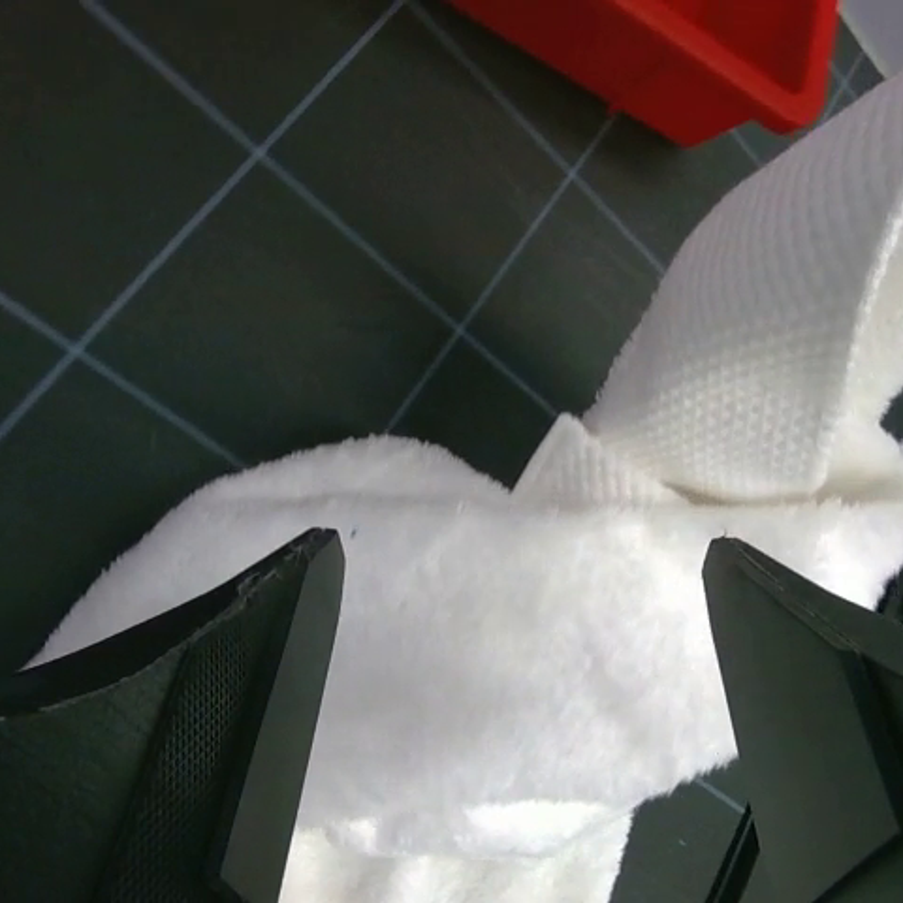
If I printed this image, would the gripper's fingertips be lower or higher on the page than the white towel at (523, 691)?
higher

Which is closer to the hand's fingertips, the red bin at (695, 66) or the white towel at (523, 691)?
the white towel

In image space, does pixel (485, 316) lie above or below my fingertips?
above

